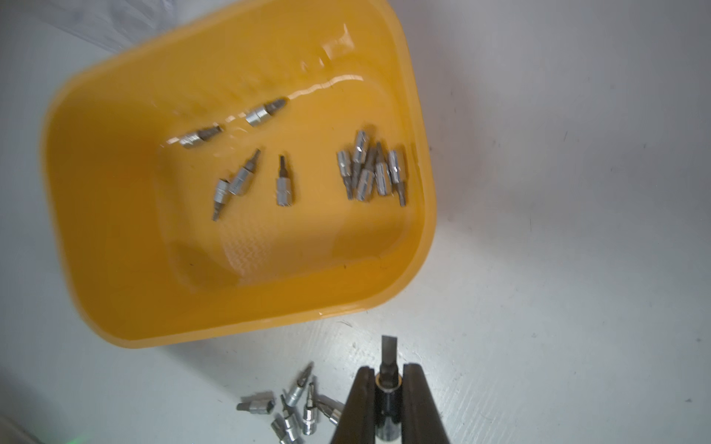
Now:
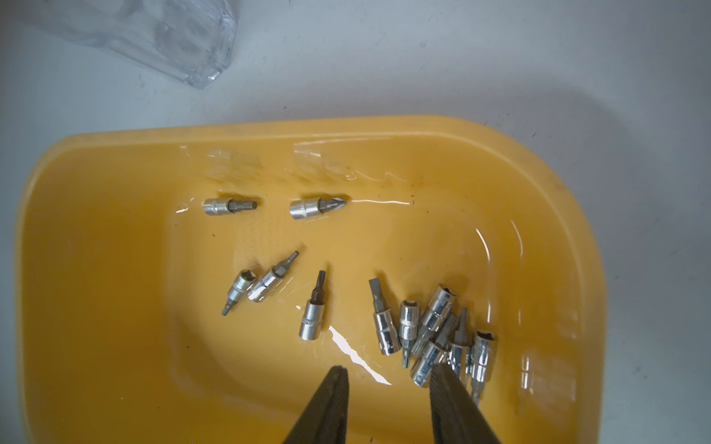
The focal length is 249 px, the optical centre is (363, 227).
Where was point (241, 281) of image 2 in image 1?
[222, 184]
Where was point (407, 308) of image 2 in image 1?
[340, 154]
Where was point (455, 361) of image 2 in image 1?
[380, 175]
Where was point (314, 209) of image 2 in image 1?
[264, 112]
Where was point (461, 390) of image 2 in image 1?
on the gripper
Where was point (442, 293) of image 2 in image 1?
[361, 134]
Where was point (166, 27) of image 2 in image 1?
[119, 9]
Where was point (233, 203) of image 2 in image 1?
[202, 132]
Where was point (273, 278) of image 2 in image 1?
[246, 173]
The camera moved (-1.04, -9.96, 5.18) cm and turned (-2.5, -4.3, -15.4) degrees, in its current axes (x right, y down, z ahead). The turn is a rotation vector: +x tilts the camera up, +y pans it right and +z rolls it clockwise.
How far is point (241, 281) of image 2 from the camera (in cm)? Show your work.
In image 1: (222, 184)
Lens distortion: small
Corrected for the turn = (222, 184) rotated by (2.5, 4.3, 15.4) degrees = (261, 142)
Shift in y = 142 - 281 = -139 px
Pixels from centre = 142 - 227 = -85 px
Depth = (focal length × move down - pixels from centre × move ahead) / shift = (249 × (-9.96) - (-85) × 5.18) / (-139) = (-2480.04 - (-440.3)) / (-139) = -2039.74 / (-139) = 14.7 cm
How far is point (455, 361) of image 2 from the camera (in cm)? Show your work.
In image 1: (380, 175)
Lens distortion: small, but non-square pixels can throw off triangulation
Estimated depth ≈ 12.6 cm
